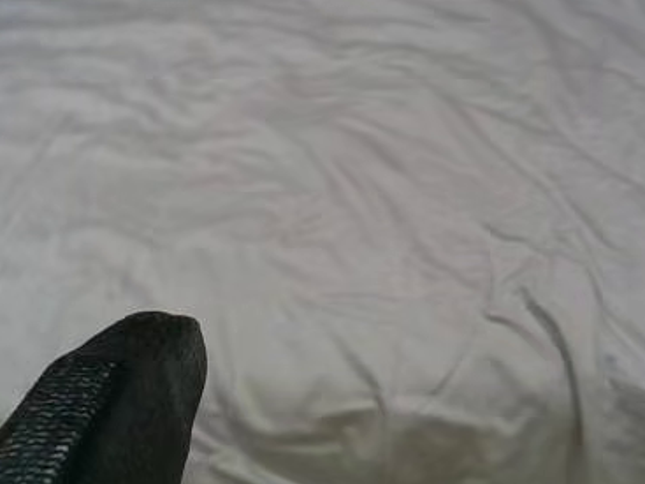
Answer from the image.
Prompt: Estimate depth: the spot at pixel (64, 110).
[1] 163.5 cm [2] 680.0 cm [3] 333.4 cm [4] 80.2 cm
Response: [4]

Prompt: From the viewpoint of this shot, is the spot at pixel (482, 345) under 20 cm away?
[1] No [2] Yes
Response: [1]

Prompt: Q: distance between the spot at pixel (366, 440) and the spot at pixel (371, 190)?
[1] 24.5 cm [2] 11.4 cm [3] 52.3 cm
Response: [1]

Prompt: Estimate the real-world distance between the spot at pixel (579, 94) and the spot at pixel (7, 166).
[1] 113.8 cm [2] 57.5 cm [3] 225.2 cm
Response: [2]

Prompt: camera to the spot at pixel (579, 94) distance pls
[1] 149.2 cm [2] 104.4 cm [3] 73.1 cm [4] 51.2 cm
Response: [3]

